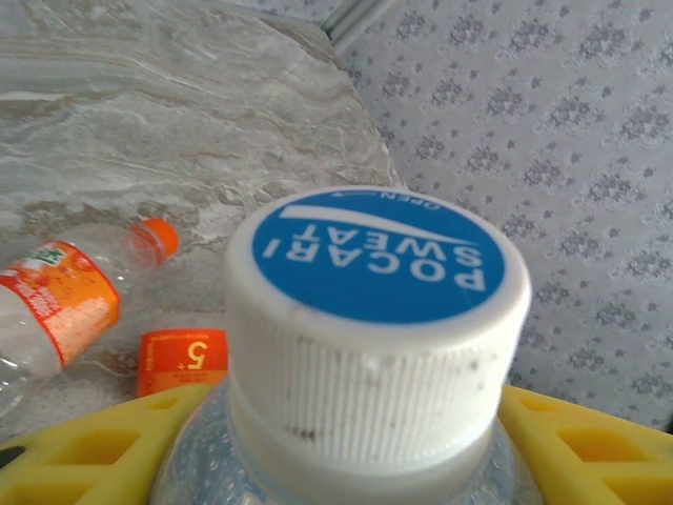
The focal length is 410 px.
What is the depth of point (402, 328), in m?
0.05
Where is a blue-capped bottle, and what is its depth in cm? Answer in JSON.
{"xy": [376, 300], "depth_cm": 5.3}
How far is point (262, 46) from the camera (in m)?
0.50
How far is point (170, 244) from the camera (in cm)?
28.4
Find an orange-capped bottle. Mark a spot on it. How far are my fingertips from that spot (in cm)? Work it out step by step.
Where the fingertips would meet: pixel (347, 408), depth ≈ 9.3 cm
Orange-capped bottle: pixel (66, 291), depth ≈ 20.5 cm
Ahead = object depth - fingertip depth = 20.5 - 9.3 = 11.2 cm
Right of the fingertips ≈ -14.0 cm
Down from the fingertips ≈ -1.5 cm
Straight-line distance = sqrt(ahead^2 + right^2 + down^2) = sqrt(11.2^2 + (-14.0)^2 + (-1.5)^2) = 18.0 cm
